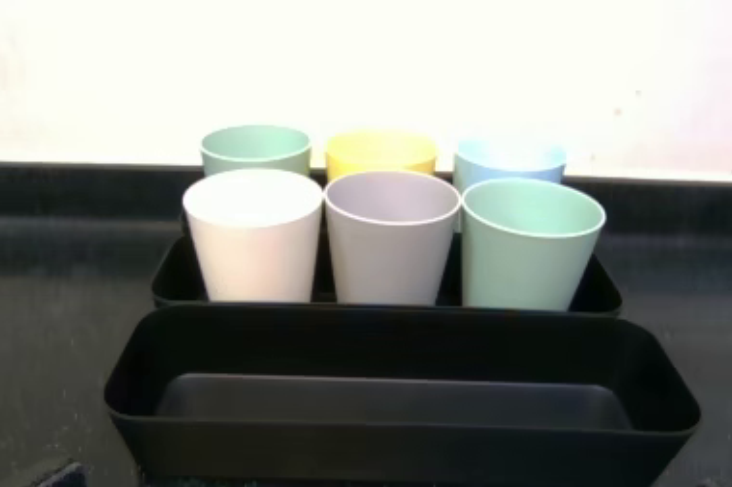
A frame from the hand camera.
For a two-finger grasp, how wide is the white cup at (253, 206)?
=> 6.6 cm.
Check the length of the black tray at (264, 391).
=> 26.7 cm.
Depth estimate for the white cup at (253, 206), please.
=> 36.0 cm.
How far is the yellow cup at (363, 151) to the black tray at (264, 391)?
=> 20.8 cm.
